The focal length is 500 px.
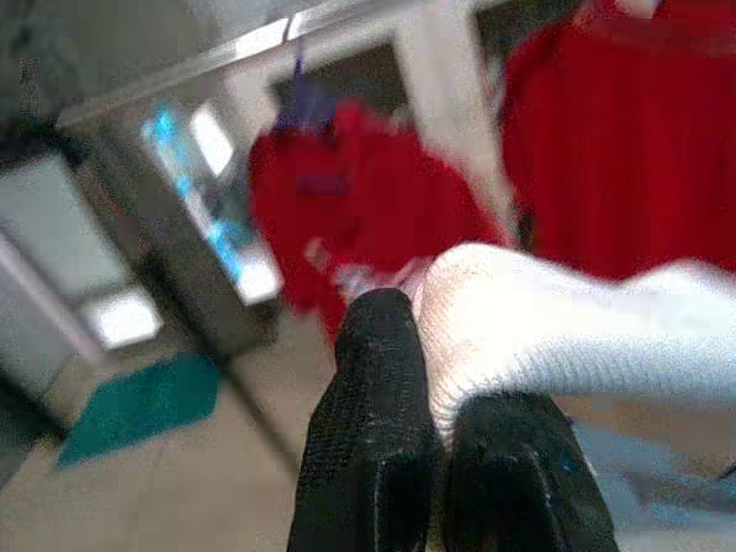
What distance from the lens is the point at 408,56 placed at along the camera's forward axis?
780 millimetres

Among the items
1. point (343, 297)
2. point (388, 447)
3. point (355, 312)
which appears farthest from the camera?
point (343, 297)

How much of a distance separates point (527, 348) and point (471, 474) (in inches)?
0.68

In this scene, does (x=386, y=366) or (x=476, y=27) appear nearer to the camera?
(x=386, y=366)

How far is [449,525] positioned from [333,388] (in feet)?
0.079

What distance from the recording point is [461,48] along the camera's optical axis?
767 mm

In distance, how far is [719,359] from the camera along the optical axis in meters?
0.069

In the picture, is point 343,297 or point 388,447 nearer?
point 388,447

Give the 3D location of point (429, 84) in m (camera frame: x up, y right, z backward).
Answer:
(0.310, 0.099, -0.804)

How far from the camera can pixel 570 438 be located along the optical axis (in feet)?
0.199

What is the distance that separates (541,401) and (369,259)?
0.507 meters

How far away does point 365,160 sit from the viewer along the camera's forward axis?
0.479 m

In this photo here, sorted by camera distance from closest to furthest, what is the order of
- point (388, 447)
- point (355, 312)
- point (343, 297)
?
point (388, 447)
point (355, 312)
point (343, 297)

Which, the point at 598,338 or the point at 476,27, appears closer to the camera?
the point at 598,338

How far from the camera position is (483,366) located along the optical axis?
6.3 cm

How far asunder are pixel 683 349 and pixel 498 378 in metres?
0.029

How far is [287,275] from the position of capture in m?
0.715

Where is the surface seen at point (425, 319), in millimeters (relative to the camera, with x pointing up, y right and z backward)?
(-7, 9, -78)

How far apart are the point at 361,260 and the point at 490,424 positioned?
52.5 centimetres

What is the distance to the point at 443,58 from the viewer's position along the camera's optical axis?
777 millimetres

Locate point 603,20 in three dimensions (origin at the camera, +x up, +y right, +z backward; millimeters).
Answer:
(254, 234, -488)

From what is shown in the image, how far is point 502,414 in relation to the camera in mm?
60
